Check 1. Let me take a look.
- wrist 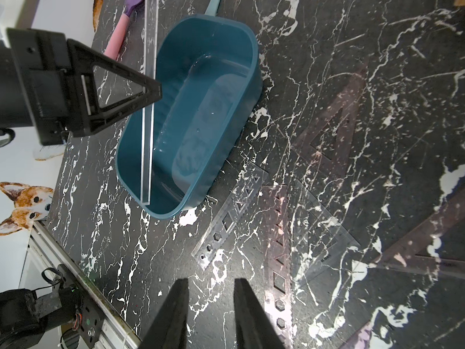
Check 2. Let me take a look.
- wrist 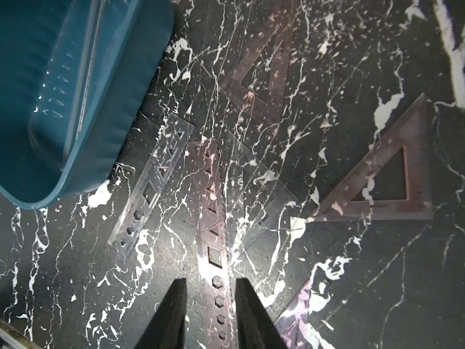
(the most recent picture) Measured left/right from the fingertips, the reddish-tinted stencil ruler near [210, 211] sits 8 mm to the left.
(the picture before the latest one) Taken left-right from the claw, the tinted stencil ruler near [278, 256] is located 76 mm to the right.
